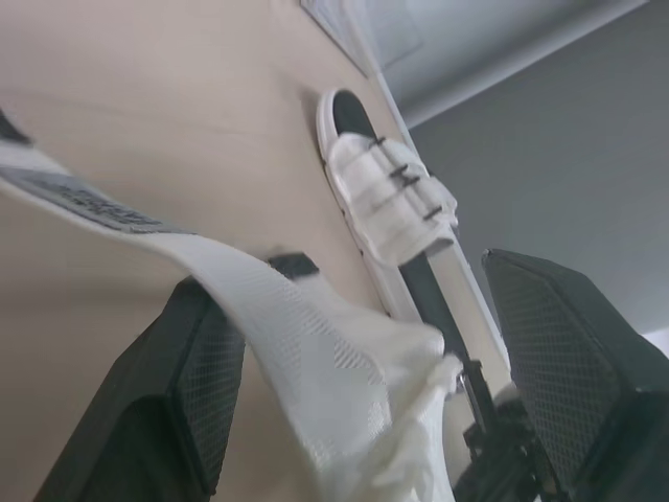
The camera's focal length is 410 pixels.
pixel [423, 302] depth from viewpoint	32.3 cm
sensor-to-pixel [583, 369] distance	6.4 cm
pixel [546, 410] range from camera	7.5 cm
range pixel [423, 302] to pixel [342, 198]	10.3 cm
